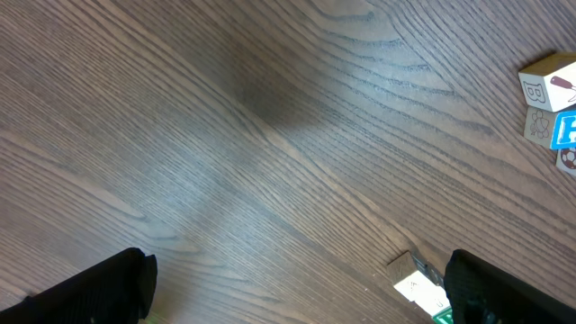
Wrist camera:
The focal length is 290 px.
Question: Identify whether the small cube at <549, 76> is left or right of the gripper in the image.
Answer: right

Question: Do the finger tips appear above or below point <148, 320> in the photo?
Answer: above

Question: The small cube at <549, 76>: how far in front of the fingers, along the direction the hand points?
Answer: approximately 14.2 centimetres

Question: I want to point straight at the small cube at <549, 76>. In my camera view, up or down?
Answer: up

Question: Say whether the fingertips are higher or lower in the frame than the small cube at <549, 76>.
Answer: lower

